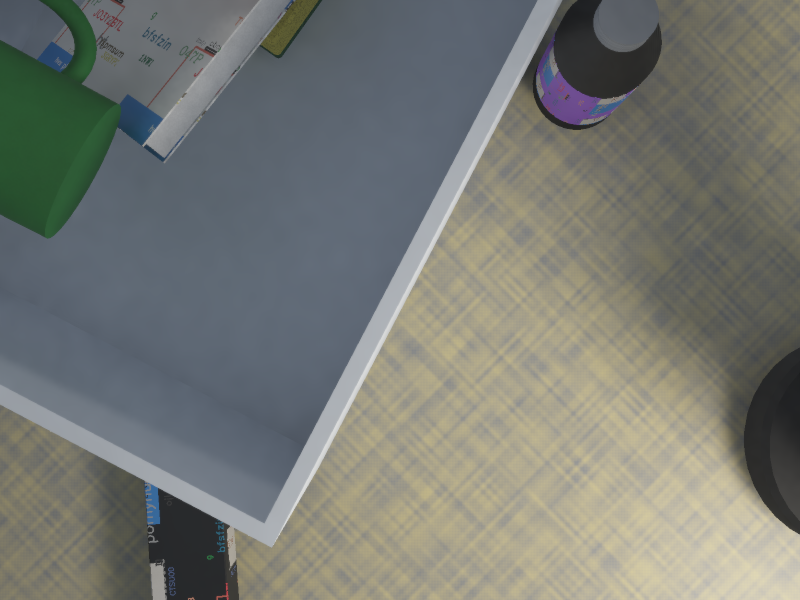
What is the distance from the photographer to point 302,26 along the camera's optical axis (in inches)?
23.53

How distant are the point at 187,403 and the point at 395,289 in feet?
0.683

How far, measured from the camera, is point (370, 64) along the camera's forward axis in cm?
60.0

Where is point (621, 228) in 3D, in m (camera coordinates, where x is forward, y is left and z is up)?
(0.600, -0.142, 0.046)

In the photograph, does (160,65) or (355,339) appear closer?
(160,65)

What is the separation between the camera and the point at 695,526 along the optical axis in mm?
594

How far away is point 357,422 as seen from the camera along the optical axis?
59.6 cm

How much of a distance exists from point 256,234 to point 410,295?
4.16 inches

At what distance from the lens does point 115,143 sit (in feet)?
1.964

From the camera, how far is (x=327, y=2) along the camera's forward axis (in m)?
0.601

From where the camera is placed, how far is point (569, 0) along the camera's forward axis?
0.604 metres

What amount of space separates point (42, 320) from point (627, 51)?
0.366 meters

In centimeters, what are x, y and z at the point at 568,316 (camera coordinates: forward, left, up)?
(59.8, -10.8, -1.1)

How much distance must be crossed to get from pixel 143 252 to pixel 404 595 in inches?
10.79

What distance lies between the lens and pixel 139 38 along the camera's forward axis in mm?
486

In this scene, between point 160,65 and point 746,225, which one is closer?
point 160,65
